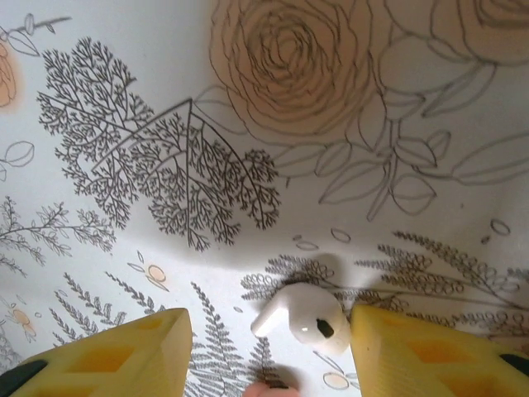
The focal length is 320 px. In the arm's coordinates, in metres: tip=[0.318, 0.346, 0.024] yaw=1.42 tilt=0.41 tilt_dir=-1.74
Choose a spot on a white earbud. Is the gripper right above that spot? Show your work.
White earbud: at (318, 324)
Spot straight below the gripper: (277, 309)
Gap right in the image ~ 0.014 m
Gap up in the image ~ 0.003 m
Image right, in the arm's axes = (cos(yaw), sin(yaw)) = (cos(1.42), sin(1.42)) = (0.150, 0.989)
Image up, in the arm's axes = (-sin(yaw), cos(yaw)) = (-0.989, 0.150)
Move = gap right * image right + gap up * image up = 0.014 * (0.150, 0.989) + 0.003 * (-0.989, 0.150) = (-0.001, 0.014) m
Goal = tip + move = (0.318, 0.346) + (-0.001, 0.014) = (0.317, 0.360) m
Length of the move = sqrt((-0.001)**2 + 0.014**2) = 0.014 m
Lined up (within 0.02 m)? 0.014 < 0.02, so yes
